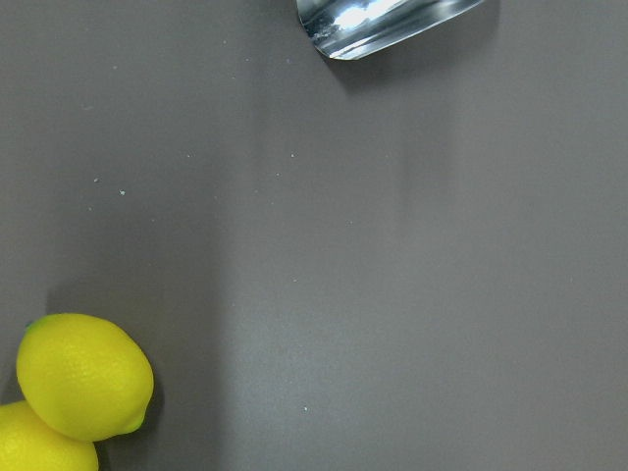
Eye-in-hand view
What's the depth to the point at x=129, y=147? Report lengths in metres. Approximately 0.307 metres
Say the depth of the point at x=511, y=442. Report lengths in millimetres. Approximately 335 millimetres
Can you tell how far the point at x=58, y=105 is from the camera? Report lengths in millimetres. Approximately 302 millimetres
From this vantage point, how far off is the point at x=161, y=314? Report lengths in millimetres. Approximately 318 millimetres
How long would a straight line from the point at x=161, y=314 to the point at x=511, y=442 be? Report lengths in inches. Approximately 10.7 inches
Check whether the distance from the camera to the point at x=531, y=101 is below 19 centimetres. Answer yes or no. No
